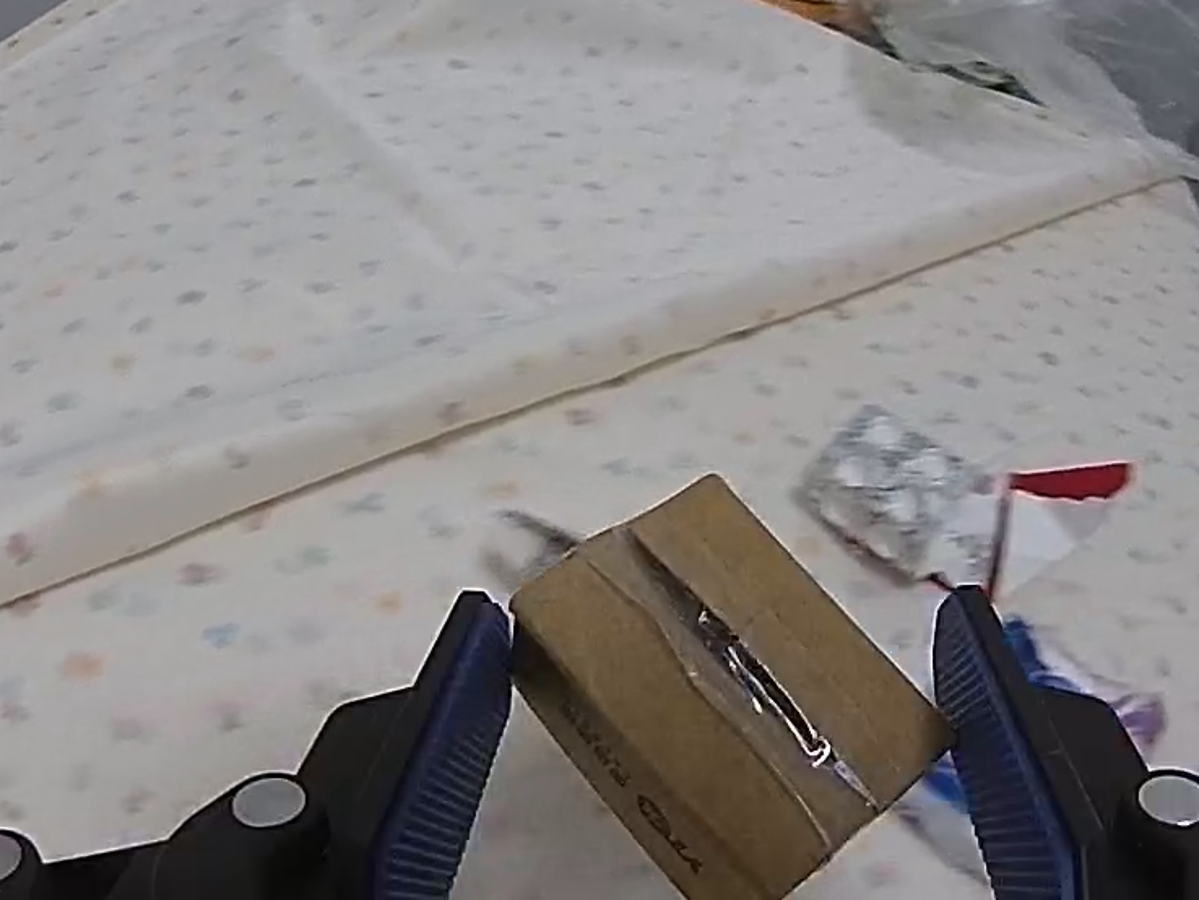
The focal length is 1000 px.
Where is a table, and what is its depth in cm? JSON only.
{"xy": [69, 325], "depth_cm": 27.7}
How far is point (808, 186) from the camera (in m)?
0.460
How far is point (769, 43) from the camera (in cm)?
55.4
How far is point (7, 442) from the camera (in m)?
0.236
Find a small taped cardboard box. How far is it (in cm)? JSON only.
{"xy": [723, 715], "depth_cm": 10.3}
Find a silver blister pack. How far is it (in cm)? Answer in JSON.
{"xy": [887, 489], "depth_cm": 27.1}
